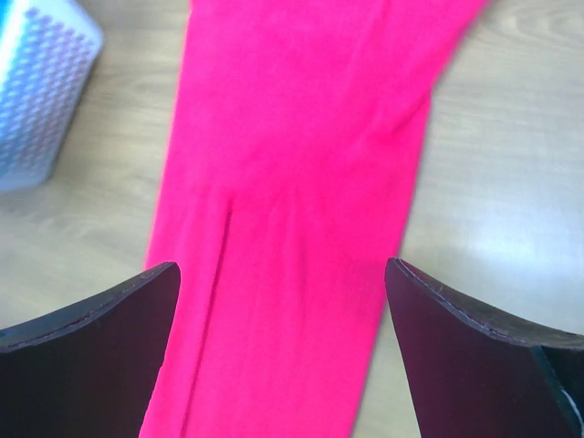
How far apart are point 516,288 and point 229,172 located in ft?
0.758

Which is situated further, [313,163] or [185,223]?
[185,223]

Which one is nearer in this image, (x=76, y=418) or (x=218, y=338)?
(x=76, y=418)

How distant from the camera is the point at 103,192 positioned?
1.247ft

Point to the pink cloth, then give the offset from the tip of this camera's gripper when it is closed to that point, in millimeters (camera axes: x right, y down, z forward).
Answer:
(293,228), offset (5, -14, 138)

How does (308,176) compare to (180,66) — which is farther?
(180,66)

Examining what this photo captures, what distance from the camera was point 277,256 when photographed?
0.295 m

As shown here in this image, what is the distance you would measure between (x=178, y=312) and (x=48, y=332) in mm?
252

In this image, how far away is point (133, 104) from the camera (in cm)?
36.5

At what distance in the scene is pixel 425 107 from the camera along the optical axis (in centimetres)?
25.2

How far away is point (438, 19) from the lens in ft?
0.810

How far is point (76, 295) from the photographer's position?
0.397 meters

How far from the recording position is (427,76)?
0.809 feet

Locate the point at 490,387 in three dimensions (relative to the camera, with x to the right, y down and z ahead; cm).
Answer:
(3.9, 3.3, 7.0)

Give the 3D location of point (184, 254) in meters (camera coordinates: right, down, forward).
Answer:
(-0.099, 0.029, 0.326)

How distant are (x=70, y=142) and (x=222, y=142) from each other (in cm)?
21.1

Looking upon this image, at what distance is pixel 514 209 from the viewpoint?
0.791 ft

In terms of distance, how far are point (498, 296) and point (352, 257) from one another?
0.103m
